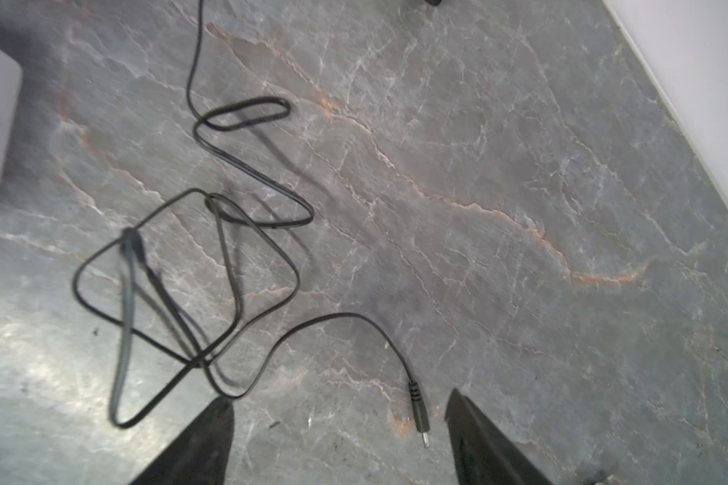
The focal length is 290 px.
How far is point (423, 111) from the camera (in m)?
0.177
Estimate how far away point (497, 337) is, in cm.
19.3
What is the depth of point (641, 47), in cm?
22.2
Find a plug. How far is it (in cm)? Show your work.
Position in the image: (420, 410)
Edge pixels: (413, 381), (426, 447)
Size in pixels = √((426 − 413)² + (447 − 381)²) = 67 px
Actual size ≈ 4.2 cm
Depth = focal length × actual size ÷ size in pixels = 290 × 4.2 ÷ 67 = 18.2 cm
